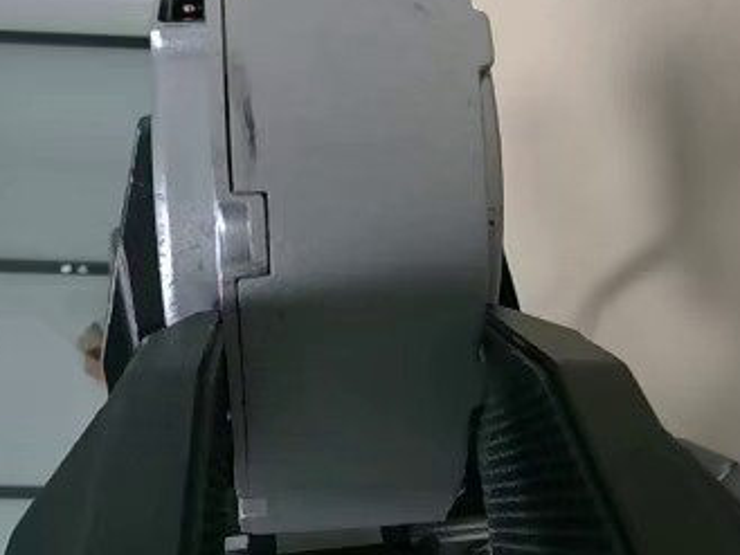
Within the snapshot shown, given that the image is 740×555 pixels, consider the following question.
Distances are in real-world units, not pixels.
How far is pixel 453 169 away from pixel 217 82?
0.086 ft

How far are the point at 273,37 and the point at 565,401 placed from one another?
0.156ft

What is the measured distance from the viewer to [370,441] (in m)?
0.099

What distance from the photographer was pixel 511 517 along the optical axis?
0.288 feet

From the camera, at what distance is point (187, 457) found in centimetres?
6.8

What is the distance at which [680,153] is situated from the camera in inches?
9.46

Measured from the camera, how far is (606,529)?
0.223ft

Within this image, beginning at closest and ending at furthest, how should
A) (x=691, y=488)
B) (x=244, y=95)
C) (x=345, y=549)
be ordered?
(x=691, y=488) < (x=244, y=95) < (x=345, y=549)

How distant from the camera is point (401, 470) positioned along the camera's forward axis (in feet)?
0.333

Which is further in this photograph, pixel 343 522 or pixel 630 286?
pixel 630 286

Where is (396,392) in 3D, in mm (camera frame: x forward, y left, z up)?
(96, -3, -12)

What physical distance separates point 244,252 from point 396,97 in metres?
0.023

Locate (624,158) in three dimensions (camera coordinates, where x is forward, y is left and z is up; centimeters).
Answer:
(27.0, -7.3, 3.5)

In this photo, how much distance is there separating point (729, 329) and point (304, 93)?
0.160 metres

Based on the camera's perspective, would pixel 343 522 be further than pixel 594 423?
Yes

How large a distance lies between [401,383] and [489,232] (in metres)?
0.018

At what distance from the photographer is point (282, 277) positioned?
0.090 m

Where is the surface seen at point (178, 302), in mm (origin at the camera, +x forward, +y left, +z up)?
(96, 21, -3)

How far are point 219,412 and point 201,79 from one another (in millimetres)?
42

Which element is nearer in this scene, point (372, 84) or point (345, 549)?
point (372, 84)

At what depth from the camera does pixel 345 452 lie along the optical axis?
9.9 centimetres

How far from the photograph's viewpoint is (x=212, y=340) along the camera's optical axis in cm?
8.4

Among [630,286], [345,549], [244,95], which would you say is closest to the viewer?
[244,95]
